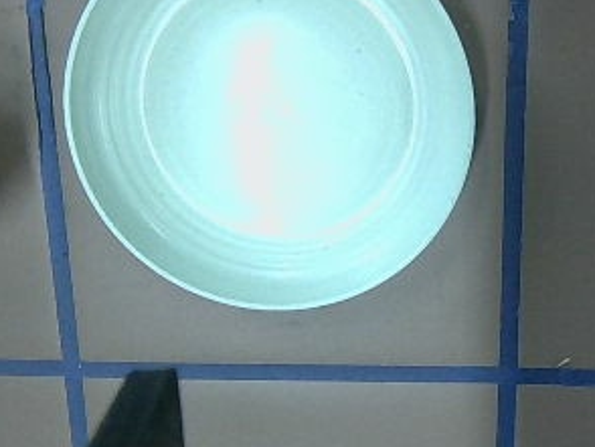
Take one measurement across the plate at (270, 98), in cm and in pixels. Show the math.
True span ≈ 19.5 cm
Edges: (65, 107), (472, 107)
Span in pixels = 472 - 65 = 407 px
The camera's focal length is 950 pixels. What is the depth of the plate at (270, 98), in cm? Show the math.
Distance = focal length · true span / span in pixels = 950 · 19.5 / 407 = 45.5 cm
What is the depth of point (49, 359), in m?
0.519
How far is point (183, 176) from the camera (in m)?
0.481
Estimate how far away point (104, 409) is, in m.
0.526
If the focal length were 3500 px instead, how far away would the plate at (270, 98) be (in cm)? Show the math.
Distance = focal length · true span / span in pixels = 3500 · 19.5 / 407 = 167.7 cm
